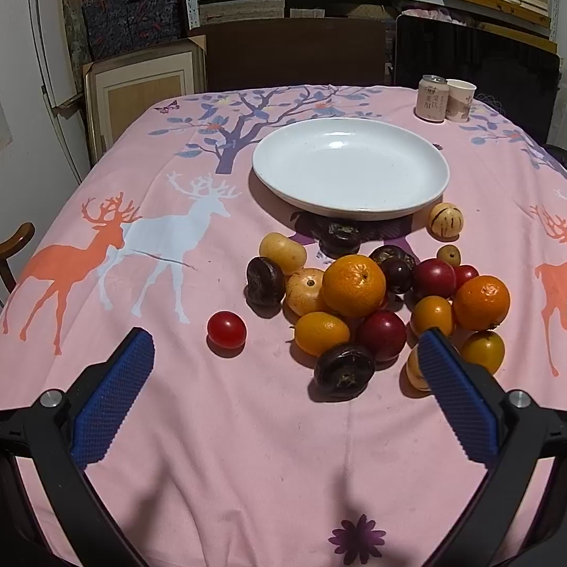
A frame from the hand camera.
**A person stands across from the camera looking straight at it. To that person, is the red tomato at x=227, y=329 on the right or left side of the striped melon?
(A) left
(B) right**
(B) right

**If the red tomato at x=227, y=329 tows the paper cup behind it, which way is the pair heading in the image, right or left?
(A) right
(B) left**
(B) left

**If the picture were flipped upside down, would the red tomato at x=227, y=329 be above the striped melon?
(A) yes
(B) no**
(A) yes

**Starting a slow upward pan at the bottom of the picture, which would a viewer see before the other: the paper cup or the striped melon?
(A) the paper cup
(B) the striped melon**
(B) the striped melon

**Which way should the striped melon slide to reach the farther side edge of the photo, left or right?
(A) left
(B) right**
(A) left

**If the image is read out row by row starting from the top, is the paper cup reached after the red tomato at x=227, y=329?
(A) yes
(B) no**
(B) no

